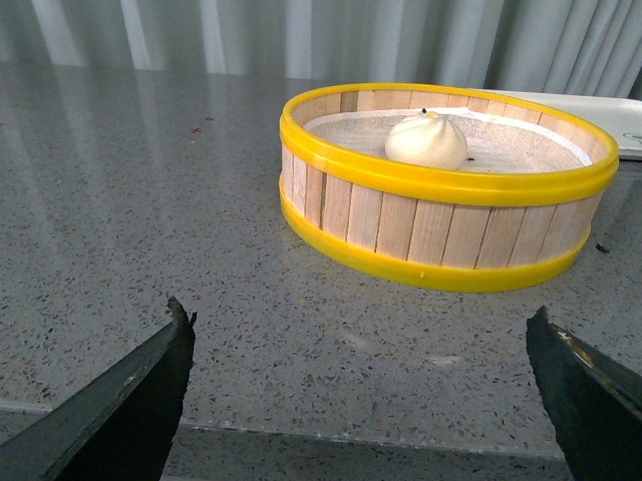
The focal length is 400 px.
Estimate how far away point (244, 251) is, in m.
0.244
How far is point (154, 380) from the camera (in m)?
0.079
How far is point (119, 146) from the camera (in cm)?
38.7
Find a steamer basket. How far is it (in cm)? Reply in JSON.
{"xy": [417, 225], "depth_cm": 20.2}
